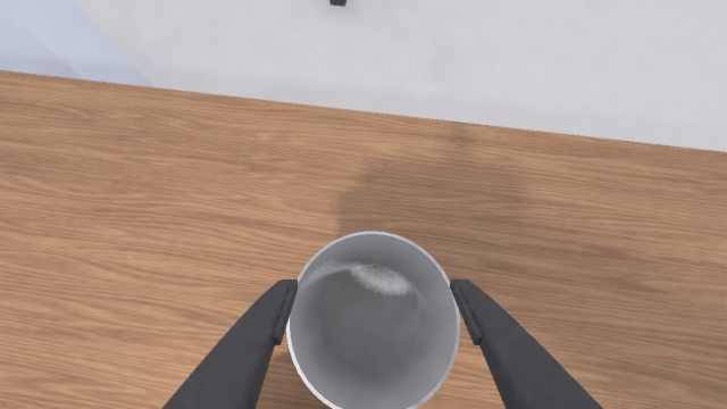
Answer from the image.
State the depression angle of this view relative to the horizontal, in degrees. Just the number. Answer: 68
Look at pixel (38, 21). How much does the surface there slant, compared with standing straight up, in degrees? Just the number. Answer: 0
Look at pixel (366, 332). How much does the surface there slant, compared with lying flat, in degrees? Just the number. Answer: 0
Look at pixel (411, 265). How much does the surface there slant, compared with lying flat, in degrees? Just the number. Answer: 88
